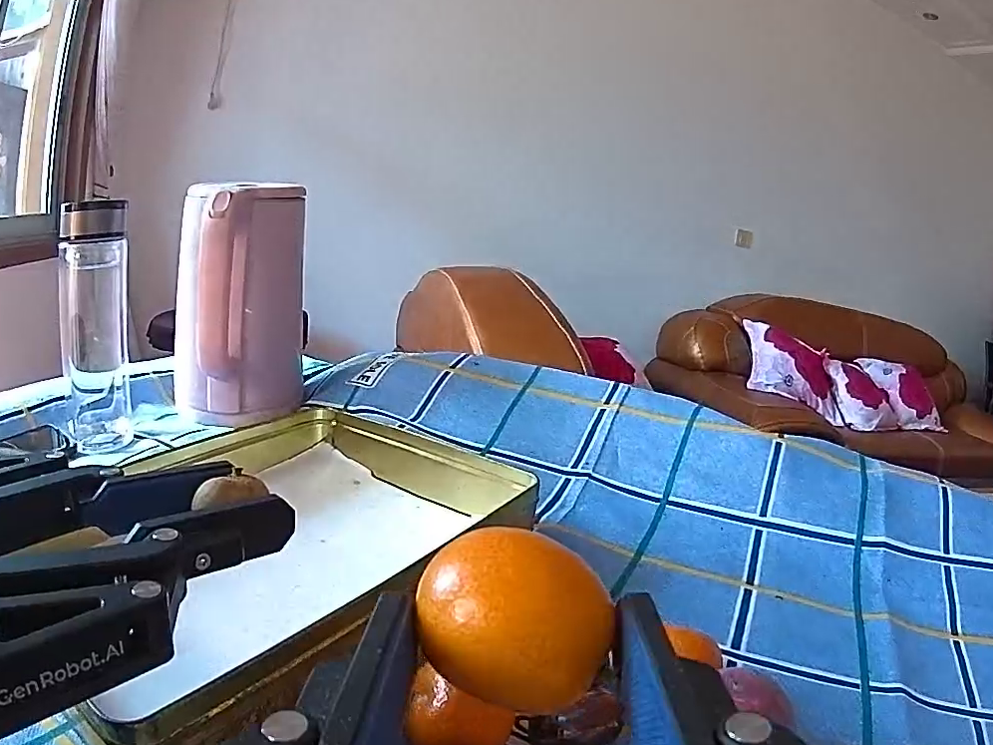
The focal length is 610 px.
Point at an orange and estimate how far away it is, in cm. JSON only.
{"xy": [511, 612], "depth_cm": 10.5}
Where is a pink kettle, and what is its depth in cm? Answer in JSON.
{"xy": [240, 270], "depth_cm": 48.5}
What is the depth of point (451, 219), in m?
2.497
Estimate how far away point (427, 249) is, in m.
2.526
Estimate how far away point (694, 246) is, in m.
2.746
